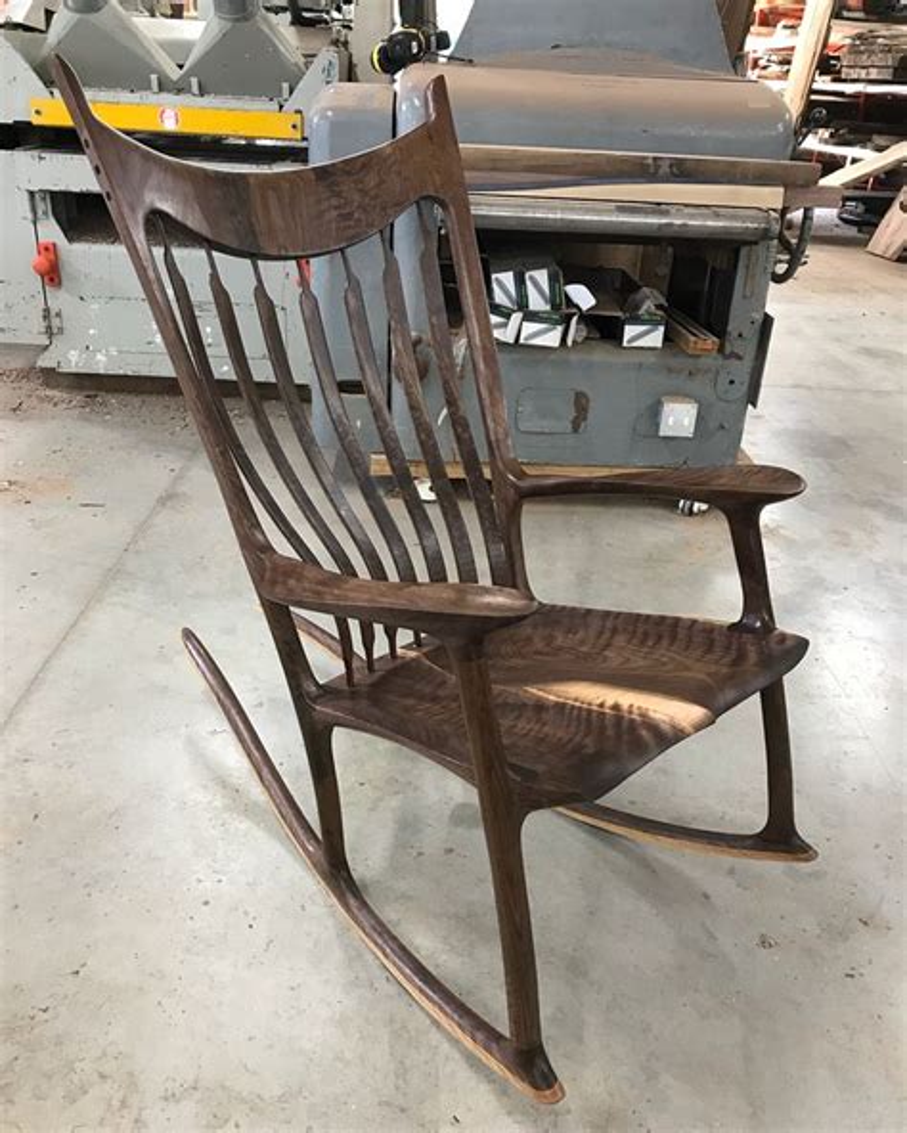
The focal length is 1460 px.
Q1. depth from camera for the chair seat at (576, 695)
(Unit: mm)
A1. It's 1708 mm away.

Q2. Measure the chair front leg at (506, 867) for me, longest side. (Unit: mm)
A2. My estimate is 479 mm.

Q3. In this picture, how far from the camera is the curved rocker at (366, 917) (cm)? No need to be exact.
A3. It's 177 cm away.

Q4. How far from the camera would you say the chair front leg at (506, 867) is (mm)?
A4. Around 1512 mm.

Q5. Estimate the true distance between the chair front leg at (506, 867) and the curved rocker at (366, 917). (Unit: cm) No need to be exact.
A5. My estimate is 32 cm.

